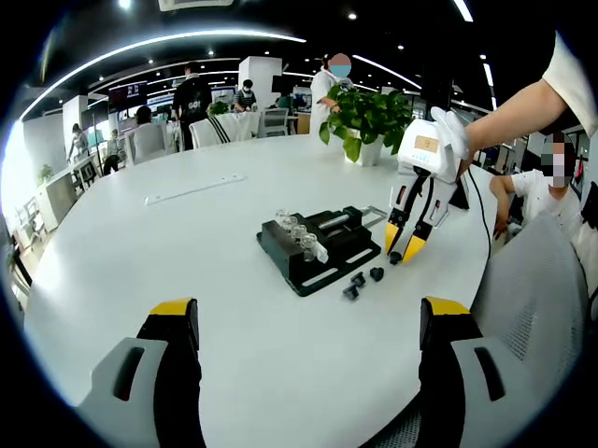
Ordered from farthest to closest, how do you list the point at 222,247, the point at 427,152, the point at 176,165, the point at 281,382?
the point at 176,165 > the point at 222,247 > the point at 427,152 > the point at 281,382

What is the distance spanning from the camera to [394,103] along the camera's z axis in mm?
500

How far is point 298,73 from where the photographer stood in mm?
3855

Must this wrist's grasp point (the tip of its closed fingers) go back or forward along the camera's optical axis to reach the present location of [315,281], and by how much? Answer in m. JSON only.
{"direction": "forward", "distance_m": 0.119}

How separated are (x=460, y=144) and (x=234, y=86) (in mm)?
5660

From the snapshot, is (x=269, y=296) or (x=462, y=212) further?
(x=462, y=212)

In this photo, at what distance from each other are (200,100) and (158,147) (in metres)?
0.65

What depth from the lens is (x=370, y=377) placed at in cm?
12.9

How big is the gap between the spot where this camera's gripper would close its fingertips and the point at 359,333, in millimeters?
97

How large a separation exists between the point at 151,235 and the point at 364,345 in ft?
1.25

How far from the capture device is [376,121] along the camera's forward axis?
0.52 m

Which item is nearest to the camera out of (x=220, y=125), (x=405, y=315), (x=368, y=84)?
(x=405, y=315)

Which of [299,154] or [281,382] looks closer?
[281,382]

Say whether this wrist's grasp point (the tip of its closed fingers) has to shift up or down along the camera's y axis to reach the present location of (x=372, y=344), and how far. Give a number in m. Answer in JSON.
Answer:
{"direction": "down", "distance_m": 0.067}

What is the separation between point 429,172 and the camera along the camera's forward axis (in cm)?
17.6

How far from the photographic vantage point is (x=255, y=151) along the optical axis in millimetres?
773

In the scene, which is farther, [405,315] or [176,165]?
[176,165]

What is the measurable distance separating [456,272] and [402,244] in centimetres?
11.0

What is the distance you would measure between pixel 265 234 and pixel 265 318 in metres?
0.11

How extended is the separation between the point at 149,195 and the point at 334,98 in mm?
667

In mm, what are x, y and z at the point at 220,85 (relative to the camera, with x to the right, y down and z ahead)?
(-2306, -3582, 3983)

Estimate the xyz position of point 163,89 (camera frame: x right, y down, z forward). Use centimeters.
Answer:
(-368.6, -335.4, 317.6)

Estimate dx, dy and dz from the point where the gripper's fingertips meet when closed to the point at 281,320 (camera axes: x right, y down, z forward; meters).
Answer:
(-0.029, 0.047, 0.070)

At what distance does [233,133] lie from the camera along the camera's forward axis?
0.93 metres

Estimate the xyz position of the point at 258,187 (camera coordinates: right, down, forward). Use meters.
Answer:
(-0.119, -0.080, 0.472)

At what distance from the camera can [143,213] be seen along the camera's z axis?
34.7 centimetres

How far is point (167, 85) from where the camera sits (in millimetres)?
3097
